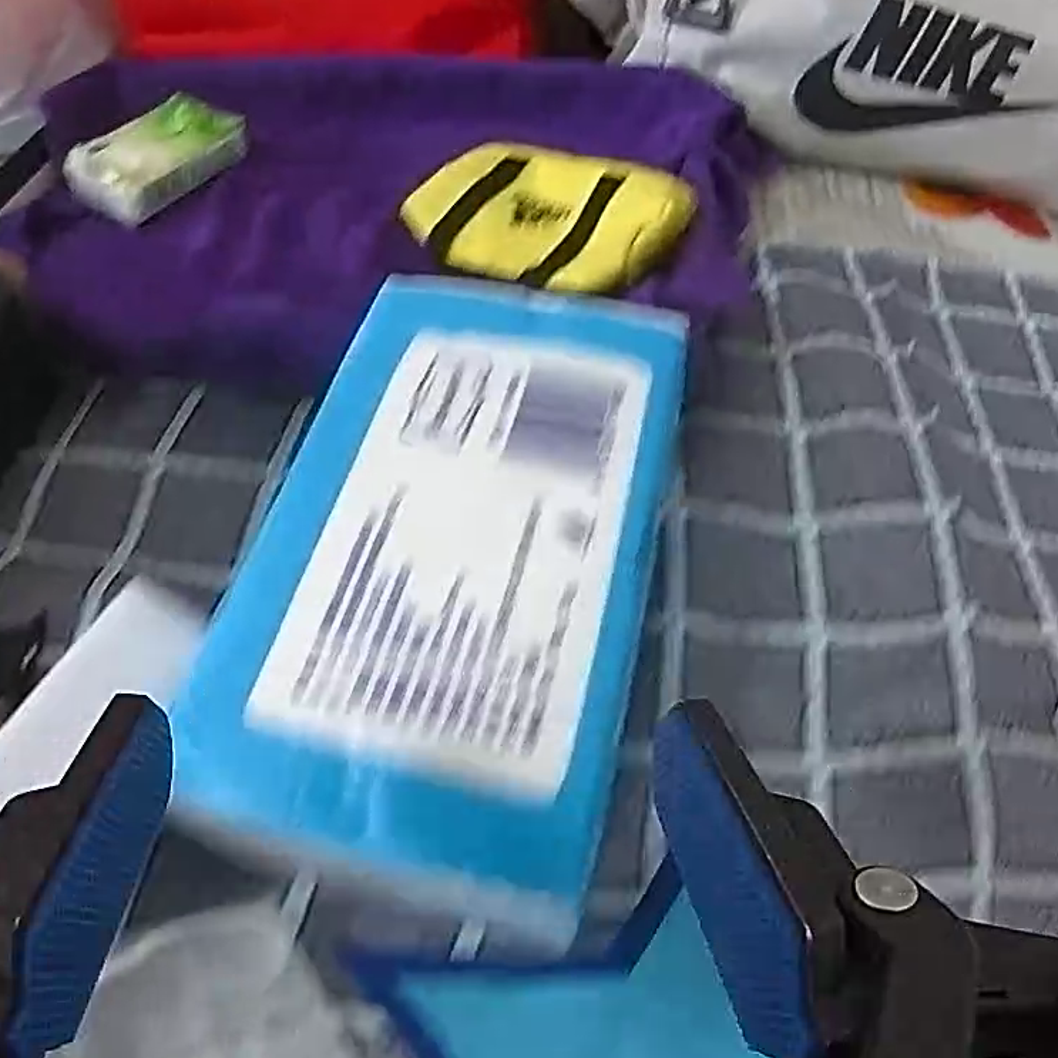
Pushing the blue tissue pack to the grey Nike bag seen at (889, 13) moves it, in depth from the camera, farther
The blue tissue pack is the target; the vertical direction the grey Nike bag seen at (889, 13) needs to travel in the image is down.
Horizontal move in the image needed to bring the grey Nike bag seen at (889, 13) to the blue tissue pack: left.
